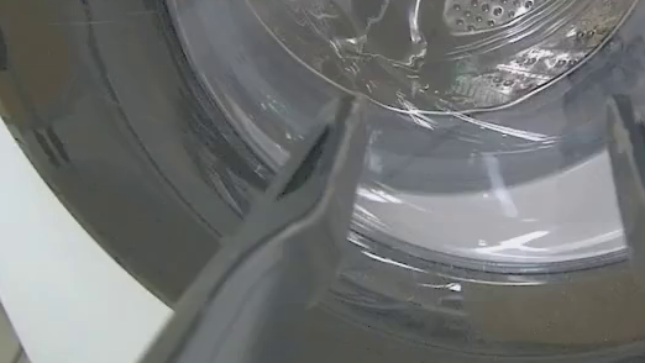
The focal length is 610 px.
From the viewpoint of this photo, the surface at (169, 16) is 341 mm away.
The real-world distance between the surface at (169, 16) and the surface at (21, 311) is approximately 250 mm.
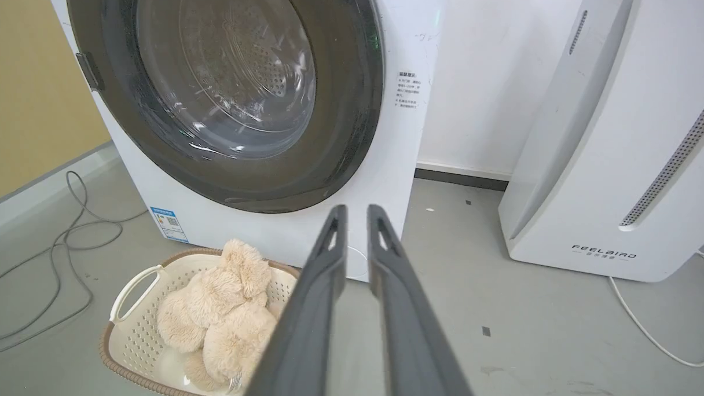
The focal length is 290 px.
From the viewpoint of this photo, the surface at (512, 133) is 871 mm away.
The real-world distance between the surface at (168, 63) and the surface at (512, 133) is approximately 901 mm.
